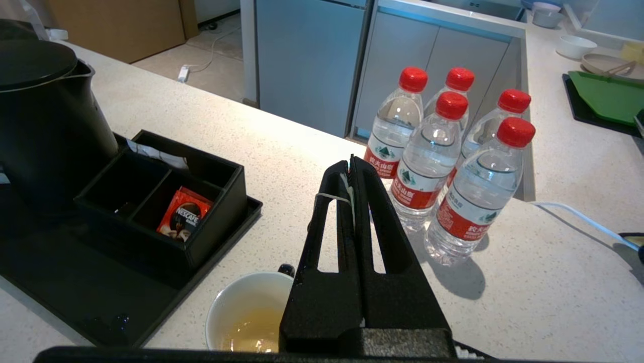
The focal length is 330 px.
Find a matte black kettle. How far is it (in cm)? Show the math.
Position in the image: (59, 146)
Edges: (58, 44), (58, 214)
Size in pixels = 214 - 44 = 170 px
Real size ~ 21.7 cm
Depth = focal length * real size / size in pixels = 330 * 21.7 / 170 = 42.1 cm
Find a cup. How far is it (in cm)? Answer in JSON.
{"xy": [249, 304], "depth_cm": 30.3}
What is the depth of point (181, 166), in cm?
40.9
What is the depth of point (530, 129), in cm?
31.1
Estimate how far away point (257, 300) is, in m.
0.303
